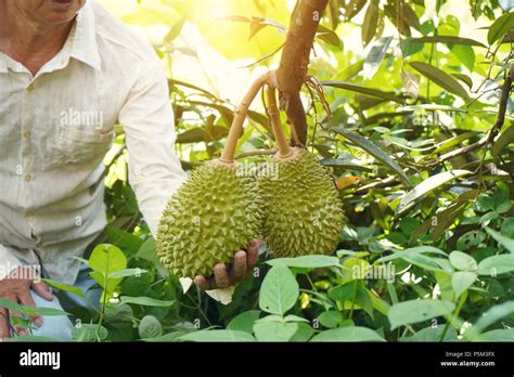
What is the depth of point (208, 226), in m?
1.146
